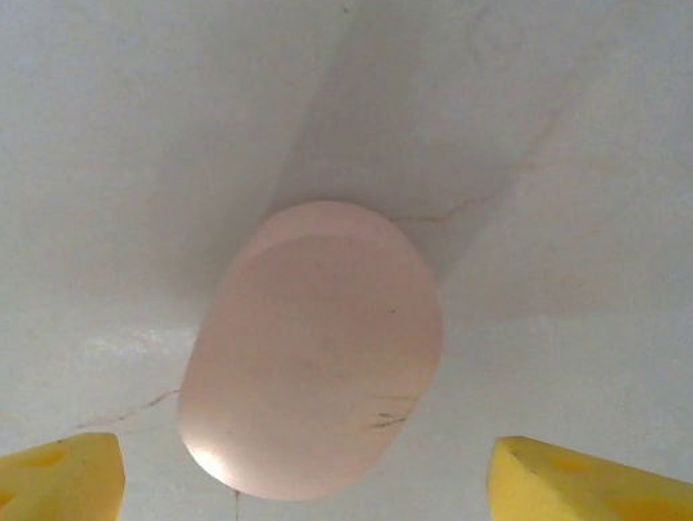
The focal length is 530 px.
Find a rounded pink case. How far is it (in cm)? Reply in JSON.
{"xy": [312, 351], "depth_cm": 9.3}
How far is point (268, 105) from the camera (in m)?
0.097
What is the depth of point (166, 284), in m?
0.114
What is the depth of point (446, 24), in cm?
8.9
